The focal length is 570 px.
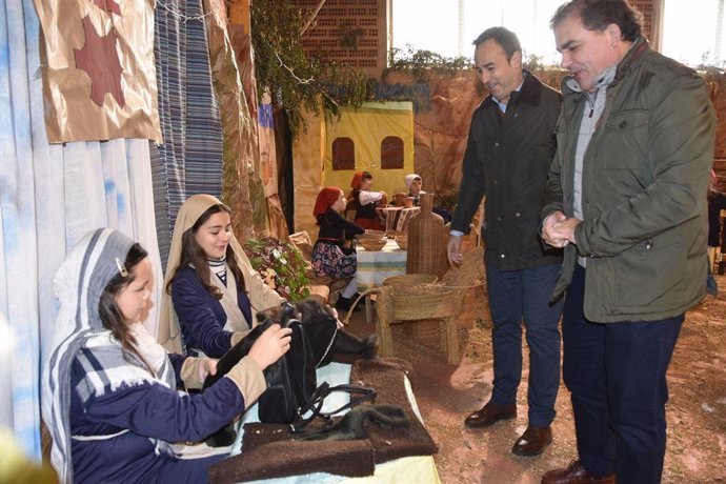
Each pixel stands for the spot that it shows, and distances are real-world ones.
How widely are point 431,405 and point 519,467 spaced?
961mm

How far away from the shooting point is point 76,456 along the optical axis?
167 cm

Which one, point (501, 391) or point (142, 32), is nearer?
point (142, 32)

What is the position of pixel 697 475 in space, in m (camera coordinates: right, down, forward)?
(1.72, 1.20, 2.95)

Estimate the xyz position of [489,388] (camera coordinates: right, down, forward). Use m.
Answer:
(0.94, 1.08, 4.22)

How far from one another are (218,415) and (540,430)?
209 centimetres

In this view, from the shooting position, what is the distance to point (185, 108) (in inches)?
150

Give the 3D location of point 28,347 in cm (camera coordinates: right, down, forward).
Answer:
(-109, 35, 187)

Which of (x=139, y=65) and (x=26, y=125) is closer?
(x=26, y=125)

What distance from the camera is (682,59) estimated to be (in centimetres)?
1189

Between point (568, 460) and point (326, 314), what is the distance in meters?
1.74

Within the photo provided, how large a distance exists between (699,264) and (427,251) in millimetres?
2992

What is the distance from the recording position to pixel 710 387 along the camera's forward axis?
13.4ft

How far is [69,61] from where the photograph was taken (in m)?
1.99

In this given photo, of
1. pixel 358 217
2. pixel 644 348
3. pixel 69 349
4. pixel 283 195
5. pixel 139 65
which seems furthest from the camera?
pixel 283 195

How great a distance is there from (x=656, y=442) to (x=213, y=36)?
12.0 feet

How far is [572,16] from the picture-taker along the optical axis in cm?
205

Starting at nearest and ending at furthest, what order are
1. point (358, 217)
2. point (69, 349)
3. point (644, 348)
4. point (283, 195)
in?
point (69, 349) < point (644, 348) < point (358, 217) < point (283, 195)

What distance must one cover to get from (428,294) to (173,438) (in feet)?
9.74

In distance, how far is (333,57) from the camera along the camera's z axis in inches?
472

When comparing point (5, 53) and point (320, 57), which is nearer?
point (5, 53)

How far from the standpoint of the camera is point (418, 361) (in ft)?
15.8

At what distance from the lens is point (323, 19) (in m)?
11.9
